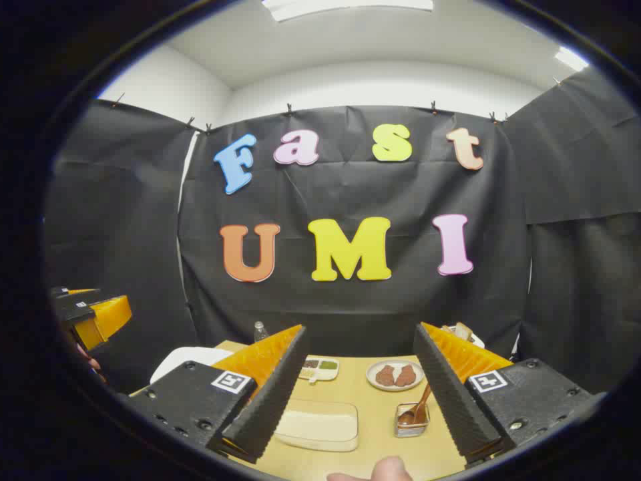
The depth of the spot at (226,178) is 43 in.
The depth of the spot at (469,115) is 37 in.
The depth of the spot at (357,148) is 40 in.
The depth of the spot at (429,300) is 33 in.
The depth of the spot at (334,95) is 50 in.
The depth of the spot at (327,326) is 36 in.
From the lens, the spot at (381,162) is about 39 in away.
